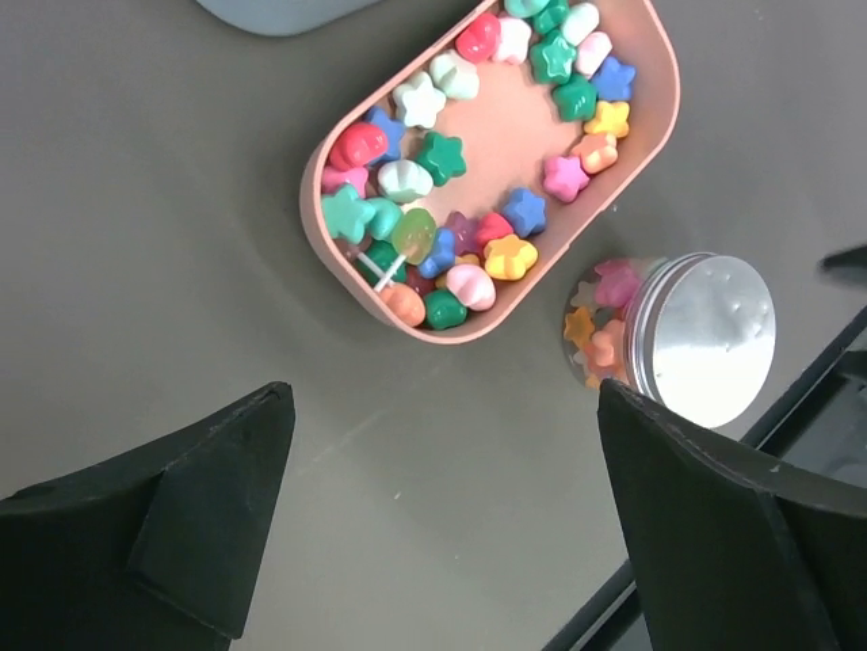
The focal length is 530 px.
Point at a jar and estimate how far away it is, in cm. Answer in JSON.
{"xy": [682, 328], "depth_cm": 23.6}
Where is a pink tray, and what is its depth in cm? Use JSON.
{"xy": [510, 128], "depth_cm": 25.8}
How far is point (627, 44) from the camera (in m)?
0.26
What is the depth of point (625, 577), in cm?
35.1
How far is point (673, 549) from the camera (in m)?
0.10
